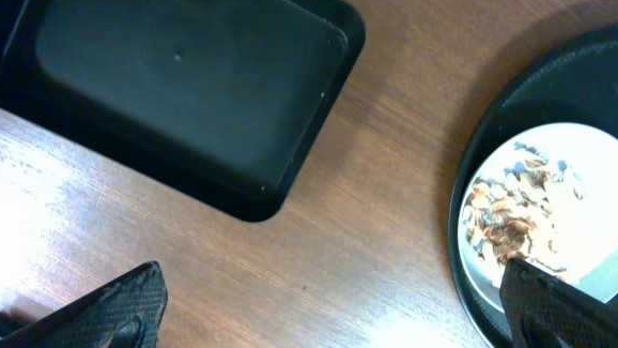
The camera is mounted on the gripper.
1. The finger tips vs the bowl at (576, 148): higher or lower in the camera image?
lower
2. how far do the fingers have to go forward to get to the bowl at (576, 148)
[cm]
22.3 centimetres
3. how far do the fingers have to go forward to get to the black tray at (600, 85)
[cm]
25.2 centimetres
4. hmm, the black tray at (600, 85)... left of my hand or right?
right
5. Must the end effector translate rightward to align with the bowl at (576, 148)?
yes
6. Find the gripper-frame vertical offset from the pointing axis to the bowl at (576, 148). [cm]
down: 6.3 centimetres
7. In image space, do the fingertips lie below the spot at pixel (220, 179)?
yes
